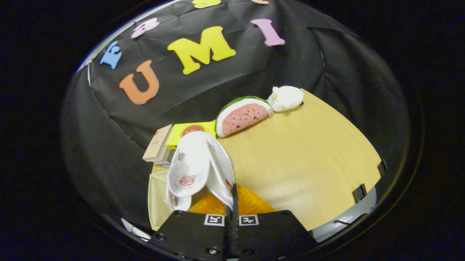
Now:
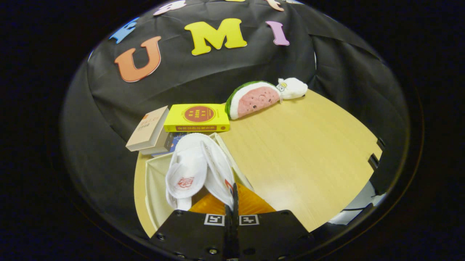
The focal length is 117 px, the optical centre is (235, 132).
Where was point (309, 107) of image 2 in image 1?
[304, 119]
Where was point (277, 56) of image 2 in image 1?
[273, 59]
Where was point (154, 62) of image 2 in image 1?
[154, 85]
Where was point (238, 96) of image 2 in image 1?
[221, 118]
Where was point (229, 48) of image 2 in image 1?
[217, 60]
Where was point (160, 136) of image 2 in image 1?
[165, 152]
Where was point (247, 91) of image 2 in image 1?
[230, 112]
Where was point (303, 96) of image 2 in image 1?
[300, 105]
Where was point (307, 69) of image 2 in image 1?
[313, 67]
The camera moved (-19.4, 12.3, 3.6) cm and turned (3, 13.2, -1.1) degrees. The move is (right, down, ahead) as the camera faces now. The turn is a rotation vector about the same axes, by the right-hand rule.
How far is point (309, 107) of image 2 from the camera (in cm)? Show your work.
Same point in image 1: (304, 119)
Lens distortion: too large to triangulate
Depth by eye ≈ 53.7 cm
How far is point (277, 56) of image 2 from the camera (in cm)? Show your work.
Same point in image 1: (273, 59)
Lens distortion: too large to triangulate
Depth by eye ≈ 66.6 cm
